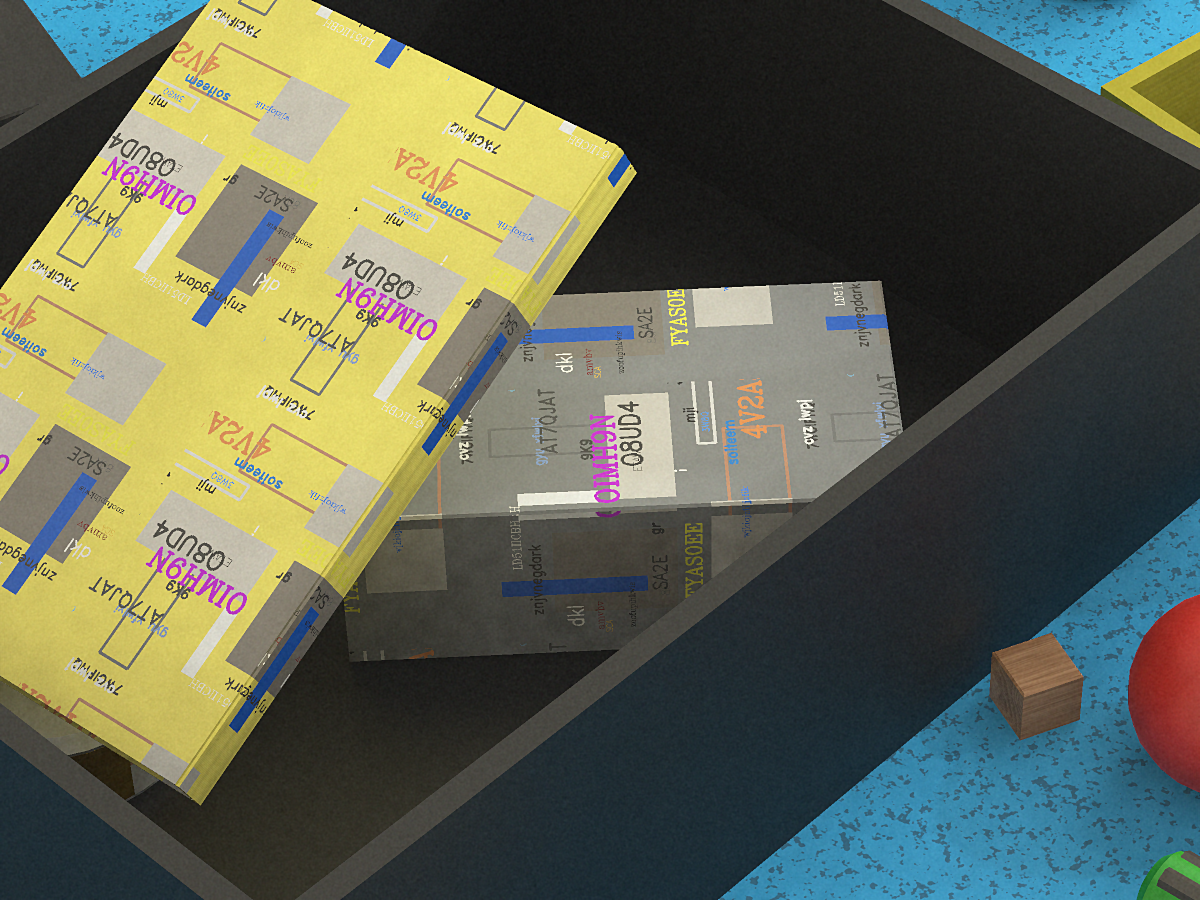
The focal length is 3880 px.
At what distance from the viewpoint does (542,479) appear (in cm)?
114.8

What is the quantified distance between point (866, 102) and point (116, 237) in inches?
10.16

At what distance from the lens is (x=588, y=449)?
3.797 ft

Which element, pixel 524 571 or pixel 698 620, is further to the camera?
pixel 524 571

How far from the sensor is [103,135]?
47.62 inches

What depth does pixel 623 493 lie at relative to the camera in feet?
3.751

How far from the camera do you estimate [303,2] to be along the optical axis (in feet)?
3.813

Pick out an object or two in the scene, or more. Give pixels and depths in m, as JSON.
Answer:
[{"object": "cube", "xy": [1036, 686], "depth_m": 1.142}]

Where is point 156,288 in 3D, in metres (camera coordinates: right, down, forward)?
(-0.130, -0.047, 1.134)

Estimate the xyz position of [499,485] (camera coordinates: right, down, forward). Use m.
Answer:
(-0.030, 0.010, 1.147)

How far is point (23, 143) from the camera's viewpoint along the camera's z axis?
1.184 meters

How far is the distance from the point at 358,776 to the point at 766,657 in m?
0.148

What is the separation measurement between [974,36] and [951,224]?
7.4 cm

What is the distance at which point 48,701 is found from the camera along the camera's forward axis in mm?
1085

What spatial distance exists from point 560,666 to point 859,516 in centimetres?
14.7

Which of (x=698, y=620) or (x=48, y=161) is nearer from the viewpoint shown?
(x=698, y=620)

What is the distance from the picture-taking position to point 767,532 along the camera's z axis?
45.19 inches

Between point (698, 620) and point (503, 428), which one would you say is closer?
point (698, 620)
